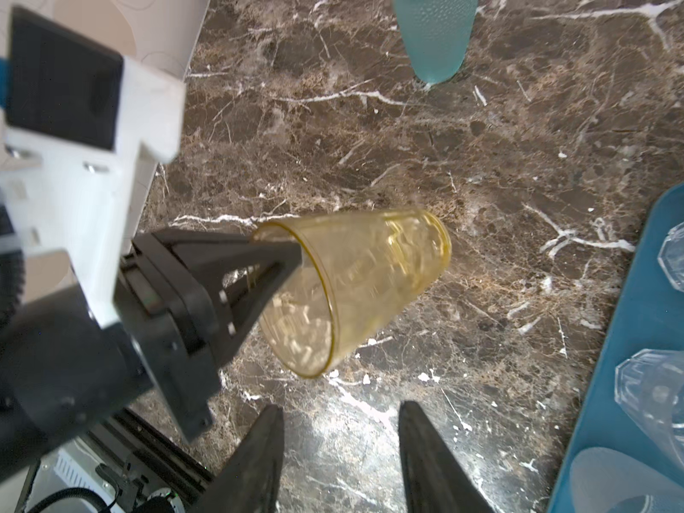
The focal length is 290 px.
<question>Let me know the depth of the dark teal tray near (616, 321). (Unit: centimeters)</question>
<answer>roughly 25 centimeters</answer>
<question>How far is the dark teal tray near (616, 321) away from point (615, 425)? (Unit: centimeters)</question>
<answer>roughly 8 centimeters</answer>
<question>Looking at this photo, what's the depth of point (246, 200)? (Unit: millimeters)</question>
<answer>roughly 415 millimeters</answer>
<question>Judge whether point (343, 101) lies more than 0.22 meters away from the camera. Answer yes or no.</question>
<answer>yes</answer>
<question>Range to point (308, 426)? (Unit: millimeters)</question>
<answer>roughly 343 millimeters</answer>
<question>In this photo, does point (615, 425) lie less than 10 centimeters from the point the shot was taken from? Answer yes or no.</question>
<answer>no</answer>
